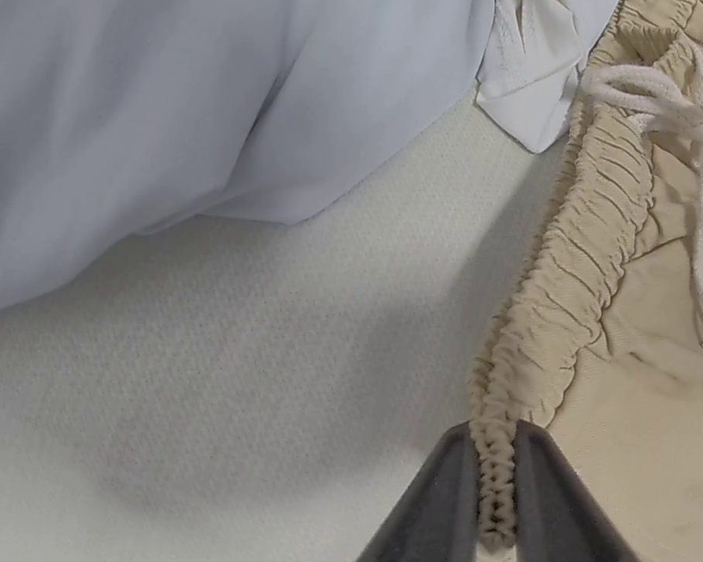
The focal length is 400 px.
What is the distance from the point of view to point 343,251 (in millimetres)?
111

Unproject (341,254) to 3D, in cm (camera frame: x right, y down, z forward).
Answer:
(-0.3, -0.7, 11.1)

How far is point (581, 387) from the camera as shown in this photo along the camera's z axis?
10.7 centimetres

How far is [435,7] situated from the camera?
10.2cm

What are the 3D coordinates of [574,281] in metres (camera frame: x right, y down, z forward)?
(0.062, 0.001, 0.100)

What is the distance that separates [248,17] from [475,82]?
3.03 inches

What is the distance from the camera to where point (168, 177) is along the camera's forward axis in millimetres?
90

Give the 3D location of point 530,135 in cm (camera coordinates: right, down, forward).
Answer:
(5.8, -4.9, 11.7)

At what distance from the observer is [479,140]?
0.393 feet

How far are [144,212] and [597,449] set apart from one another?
14.2 centimetres

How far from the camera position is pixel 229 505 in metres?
0.100

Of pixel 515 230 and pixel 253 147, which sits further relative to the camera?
pixel 515 230

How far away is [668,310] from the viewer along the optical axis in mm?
107

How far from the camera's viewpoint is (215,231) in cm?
10.8

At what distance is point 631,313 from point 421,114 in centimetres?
9.4

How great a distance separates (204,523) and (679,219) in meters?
0.173

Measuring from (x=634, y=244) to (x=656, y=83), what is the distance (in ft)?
0.186

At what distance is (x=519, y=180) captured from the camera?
0.393 ft

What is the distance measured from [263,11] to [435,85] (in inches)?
2.14
